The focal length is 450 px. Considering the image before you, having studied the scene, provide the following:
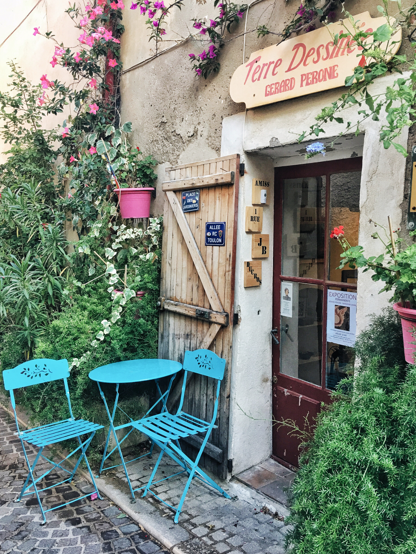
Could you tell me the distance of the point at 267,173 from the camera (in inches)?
154

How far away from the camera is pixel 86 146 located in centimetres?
571

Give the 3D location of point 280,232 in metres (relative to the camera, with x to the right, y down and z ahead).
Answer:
(0.64, -0.39, 3.97)

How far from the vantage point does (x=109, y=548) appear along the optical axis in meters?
3.05

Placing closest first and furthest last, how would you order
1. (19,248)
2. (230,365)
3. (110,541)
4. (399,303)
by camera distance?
(399,303), (110,541), (230,365), (19,248)

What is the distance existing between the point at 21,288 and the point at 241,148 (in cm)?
293

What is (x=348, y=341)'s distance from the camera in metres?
3.41

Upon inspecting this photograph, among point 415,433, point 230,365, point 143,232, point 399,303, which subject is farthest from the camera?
point 143,232

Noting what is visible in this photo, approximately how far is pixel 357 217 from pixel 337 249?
31cm

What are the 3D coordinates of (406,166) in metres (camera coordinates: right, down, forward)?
(1.16, -0.65, 2.62)

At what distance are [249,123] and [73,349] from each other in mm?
2607

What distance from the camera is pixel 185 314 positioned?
4260 millimetres

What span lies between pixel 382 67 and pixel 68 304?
3.82 m

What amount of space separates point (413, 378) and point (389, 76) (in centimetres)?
179

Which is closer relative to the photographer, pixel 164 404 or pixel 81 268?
pixel 164 404

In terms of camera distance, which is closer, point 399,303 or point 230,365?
point 399,303

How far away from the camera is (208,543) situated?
3072 millimetres

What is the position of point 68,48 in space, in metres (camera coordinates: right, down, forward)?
(-1.68, -2.74, 5.31)

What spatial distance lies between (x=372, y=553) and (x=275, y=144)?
106 inches

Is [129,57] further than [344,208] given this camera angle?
Yes

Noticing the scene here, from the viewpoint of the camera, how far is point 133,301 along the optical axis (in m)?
4.63

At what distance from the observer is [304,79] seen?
3.08m

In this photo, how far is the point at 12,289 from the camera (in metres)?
4.99
